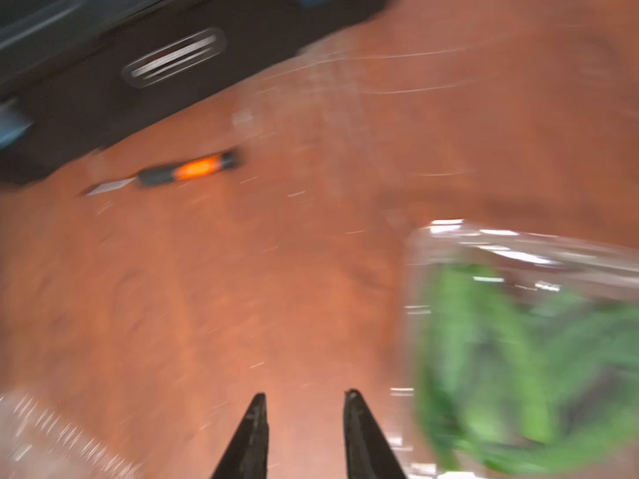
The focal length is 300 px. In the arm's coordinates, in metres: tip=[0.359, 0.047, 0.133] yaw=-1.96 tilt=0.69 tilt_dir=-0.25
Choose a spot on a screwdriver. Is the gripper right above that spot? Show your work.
Screwdriver: pixel (161, 175)
Going straight down, the gripper lands at: (335, 357)
Gap right in the picture ≈ -0.144 m
Gap up in the picture ≈ 0.133 m
Picture right, in the arm's axes = (cos(yaw), sin(yaw)) = (cos(-1.96), sin(-1.96)) = (-0.379, -0.925)
Picture up, in the arm's axes = (-sin(yaw), cos(yaw)) = (0.925, -0.379)
Move = gap right × picture right + gap up × picture up = -0.144 × (-0.379, -0.925) + 0.133 × (0.925, -0.379) = (0.178, 0.083) m
Goal = tip + move = (0.359, 0.047) + (0.178, 0.083) = (0.537, 0.130) m
Distance to move = √(0.178² + 0.083²) = 0.196 m
Lined up (within 0.02 m)? 0.196 ≥ 0.02, so no
